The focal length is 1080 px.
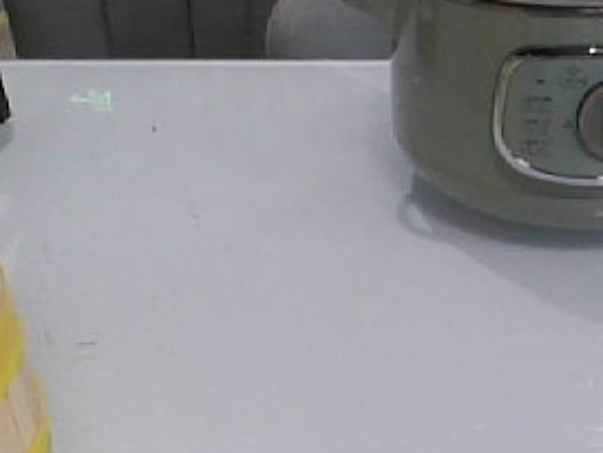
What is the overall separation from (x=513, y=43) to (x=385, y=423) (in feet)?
0.662

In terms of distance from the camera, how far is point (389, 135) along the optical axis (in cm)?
74.9

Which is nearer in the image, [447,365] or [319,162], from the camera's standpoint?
[447,365]

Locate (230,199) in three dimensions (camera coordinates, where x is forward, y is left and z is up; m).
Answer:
(0.689, 0.043, 0.016)

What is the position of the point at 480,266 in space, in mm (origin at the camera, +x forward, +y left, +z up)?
(588, -98, -22)

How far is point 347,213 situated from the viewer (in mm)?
657

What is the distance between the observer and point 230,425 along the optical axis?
49.2cm

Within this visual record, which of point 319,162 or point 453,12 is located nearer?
point 453,12

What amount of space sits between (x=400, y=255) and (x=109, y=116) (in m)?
0.304

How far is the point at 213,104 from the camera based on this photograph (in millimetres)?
823

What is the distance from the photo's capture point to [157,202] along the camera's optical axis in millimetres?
695

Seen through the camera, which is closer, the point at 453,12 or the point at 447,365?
the point at 447,365

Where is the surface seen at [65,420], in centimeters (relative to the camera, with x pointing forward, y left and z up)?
(50.9, 10.7, -8.9)

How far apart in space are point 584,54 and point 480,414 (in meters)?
0.185

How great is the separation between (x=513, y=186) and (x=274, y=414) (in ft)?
0.599

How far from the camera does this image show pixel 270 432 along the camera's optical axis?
0.486 metres

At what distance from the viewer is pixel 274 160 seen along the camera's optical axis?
28.76 inches

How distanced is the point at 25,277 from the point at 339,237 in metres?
0.175

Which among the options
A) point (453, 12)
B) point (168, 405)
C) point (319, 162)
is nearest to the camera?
point (168, 405)

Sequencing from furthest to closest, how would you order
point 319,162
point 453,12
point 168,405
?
point 319,162 → point 453,12 → point 168,405

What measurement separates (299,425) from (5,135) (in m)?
0.409

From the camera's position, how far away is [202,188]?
705mm

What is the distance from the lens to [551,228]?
617 millimetres
